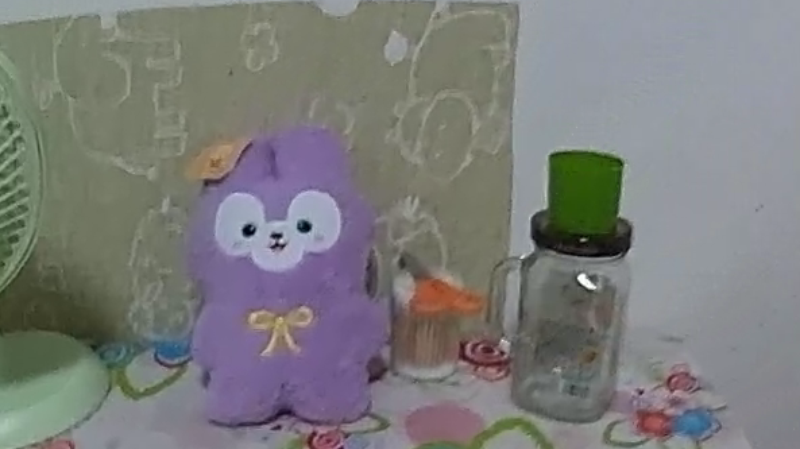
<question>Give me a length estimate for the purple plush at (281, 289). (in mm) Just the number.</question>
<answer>220</answer>
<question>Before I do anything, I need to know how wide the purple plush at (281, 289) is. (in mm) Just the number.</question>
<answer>125</answer>
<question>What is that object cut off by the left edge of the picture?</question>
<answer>It looks like a pale green electric fan.</answer>
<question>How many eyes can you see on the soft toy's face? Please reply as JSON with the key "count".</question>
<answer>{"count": 2}</answer>
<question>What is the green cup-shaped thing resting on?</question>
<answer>The lid of the glass jar</answer>
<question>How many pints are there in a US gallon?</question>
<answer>Eight pints</answer>
